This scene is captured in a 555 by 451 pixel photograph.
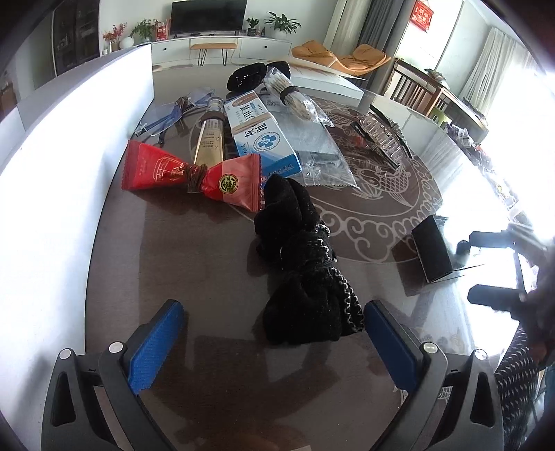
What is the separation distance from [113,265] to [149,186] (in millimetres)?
67

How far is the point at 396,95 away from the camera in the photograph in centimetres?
163.7

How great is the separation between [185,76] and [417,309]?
0.527 metres

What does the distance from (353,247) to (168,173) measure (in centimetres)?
15.2

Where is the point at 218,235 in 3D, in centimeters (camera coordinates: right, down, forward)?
(-3.8, -0.4, 14.6)

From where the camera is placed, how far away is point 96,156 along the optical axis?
119mm

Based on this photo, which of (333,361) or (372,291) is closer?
(333,361)

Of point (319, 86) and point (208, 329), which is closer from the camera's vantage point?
point (208, 329)

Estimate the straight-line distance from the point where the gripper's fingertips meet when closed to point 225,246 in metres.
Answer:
0.046

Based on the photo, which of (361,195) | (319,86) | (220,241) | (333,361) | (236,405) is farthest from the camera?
(319,86)

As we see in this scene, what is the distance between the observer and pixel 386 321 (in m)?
0.085

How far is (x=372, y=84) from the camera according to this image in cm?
181.7

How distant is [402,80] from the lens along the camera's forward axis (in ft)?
4.772

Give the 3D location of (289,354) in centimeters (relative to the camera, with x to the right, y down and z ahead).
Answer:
(1.0, 6.8, 11.4)

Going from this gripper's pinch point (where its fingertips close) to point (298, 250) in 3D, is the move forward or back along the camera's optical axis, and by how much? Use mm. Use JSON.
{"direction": "back", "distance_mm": 19}

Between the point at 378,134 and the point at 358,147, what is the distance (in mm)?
36

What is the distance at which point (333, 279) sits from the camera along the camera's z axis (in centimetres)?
10.7

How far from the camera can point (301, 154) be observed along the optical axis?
0.196 m

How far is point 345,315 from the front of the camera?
10.3cm

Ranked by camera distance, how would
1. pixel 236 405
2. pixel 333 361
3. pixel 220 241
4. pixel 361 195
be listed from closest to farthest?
pixel 236 405 < pixel 333 361 < pixel 220 241 < pixel 361 195

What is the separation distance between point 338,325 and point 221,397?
3.03 inches

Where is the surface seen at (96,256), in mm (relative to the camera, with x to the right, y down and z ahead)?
(-129, 12, 118)

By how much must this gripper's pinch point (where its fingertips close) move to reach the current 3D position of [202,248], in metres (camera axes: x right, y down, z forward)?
(-0.047, -0.029, 0.008)

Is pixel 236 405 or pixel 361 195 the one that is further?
pixel 361 195

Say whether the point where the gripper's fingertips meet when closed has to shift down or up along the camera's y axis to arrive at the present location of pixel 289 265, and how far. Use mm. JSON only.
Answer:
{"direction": "up", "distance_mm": 22}

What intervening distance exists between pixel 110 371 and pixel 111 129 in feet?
0.643

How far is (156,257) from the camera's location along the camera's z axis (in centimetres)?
12.9
